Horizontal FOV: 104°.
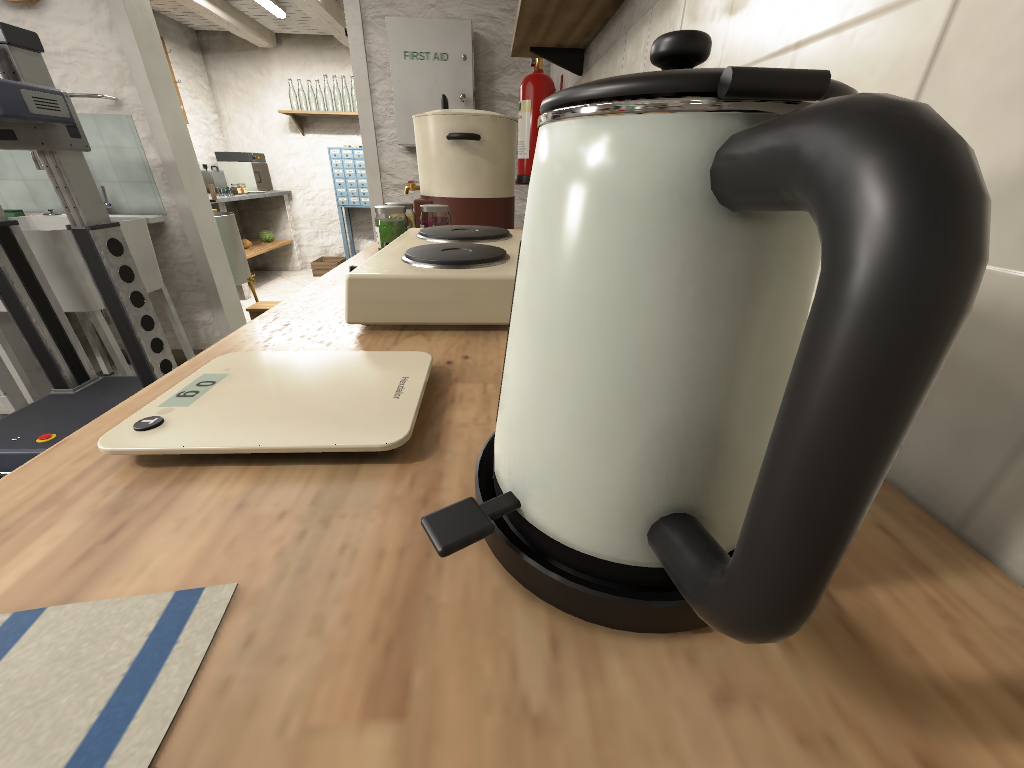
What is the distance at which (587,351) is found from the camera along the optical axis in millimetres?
158

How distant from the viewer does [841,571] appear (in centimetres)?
22.2

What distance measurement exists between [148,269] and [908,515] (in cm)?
280.4

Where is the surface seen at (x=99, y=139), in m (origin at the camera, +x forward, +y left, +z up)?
(1.935, 1.988, 1.178)

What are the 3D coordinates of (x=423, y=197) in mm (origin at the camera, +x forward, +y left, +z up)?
(1230, 271, 571)

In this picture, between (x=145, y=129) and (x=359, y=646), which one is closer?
(x=359, y=646)

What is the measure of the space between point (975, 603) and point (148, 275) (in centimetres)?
282.6

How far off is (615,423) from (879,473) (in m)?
0.084

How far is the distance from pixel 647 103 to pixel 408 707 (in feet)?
0.771

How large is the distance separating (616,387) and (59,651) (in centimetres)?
26.6

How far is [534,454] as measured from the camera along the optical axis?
0.626 ft

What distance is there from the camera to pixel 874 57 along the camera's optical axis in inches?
11.66

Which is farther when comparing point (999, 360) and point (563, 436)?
point (999, 360)

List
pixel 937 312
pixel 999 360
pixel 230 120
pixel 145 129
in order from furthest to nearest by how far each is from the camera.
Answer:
pixel 230 120
pixel 145 129
pixel 999 360
pixel 937 312

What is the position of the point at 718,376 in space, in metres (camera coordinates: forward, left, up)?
(0.149, -0.077, 0.003)

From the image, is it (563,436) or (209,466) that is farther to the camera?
(209,466)

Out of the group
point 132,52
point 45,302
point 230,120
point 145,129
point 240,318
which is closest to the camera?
point 45,302

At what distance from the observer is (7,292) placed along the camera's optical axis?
57.13 inches

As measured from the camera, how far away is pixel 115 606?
19.4 centimetres

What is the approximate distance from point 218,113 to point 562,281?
5.663m

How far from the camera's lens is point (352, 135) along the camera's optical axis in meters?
4.246

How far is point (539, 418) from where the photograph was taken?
0.183m

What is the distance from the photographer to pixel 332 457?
0.300m
